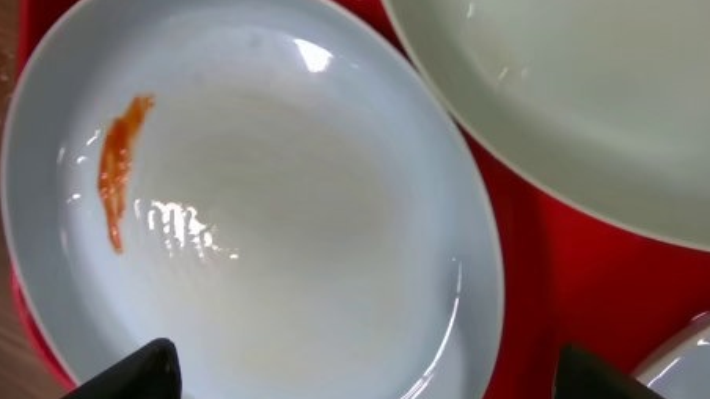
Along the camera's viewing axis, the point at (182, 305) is 20.3 cm out.
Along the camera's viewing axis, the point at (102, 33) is 16.5 cm out.
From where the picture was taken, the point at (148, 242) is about 20.0 cm away.
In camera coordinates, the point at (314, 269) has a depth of 17.8 cm.
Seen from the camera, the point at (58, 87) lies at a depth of 18.0 cm.
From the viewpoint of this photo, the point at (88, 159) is 19.8 cm away.
